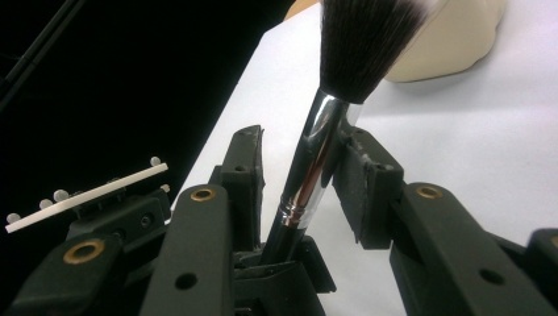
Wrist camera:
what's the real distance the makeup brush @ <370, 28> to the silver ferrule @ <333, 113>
2.5 centimetres
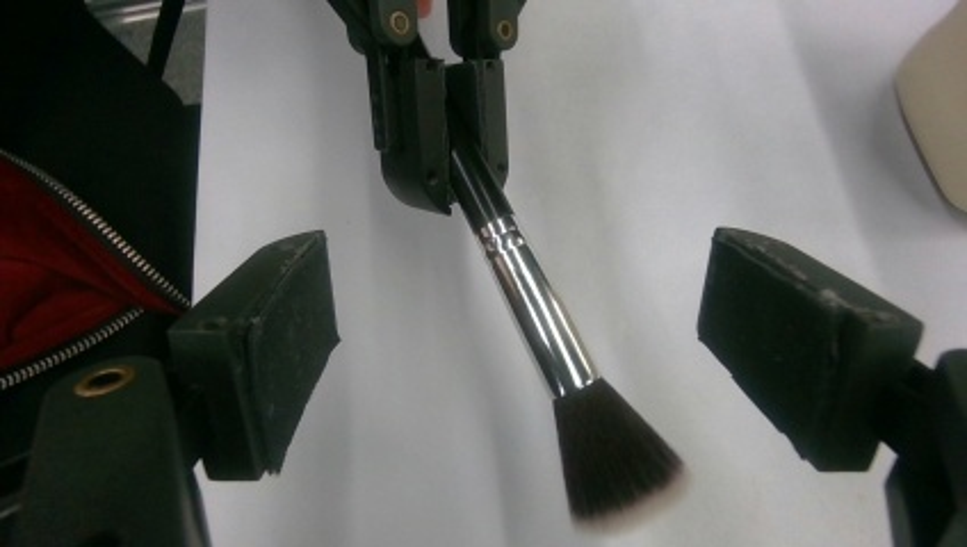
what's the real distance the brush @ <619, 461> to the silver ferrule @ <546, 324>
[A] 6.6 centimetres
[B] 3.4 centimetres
B
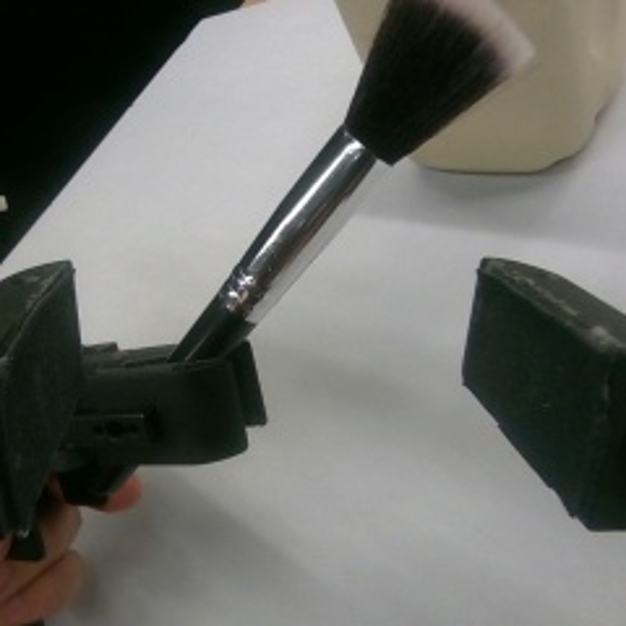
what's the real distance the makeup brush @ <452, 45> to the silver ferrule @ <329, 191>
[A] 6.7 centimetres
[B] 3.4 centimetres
B
